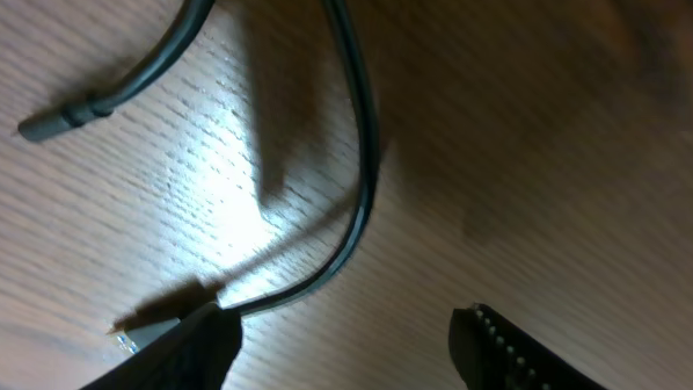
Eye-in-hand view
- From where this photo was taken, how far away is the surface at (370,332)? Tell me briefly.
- Looks like 5.6 in.
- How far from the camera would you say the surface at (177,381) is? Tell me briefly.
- Approximately 2.9 in.
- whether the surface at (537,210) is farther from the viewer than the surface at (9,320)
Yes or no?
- no
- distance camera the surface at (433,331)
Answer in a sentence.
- I'd say 5.6 in.
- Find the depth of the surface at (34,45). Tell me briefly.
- About 3.5 in from the camera.
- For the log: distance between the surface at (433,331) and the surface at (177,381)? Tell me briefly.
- Estimated: 3.8 in.
